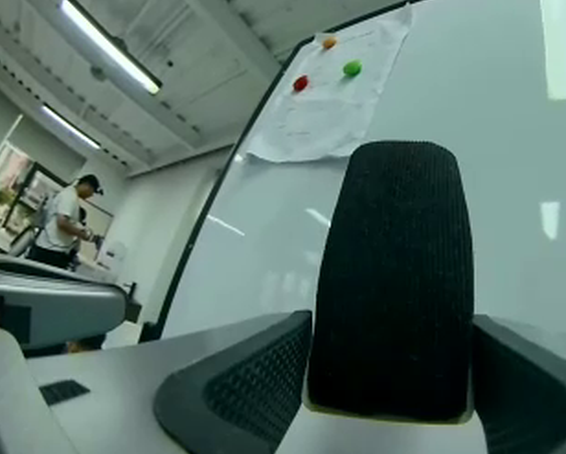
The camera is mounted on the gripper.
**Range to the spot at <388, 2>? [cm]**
From where the picture was taken, the spot at <388, 2> is about 126.1cm away.

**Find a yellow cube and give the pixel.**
I can't find the yellow cube in this picture.

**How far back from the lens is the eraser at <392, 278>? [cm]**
As far as I can tell, the eraser at <392, 278> is 9.4cm from the camera.

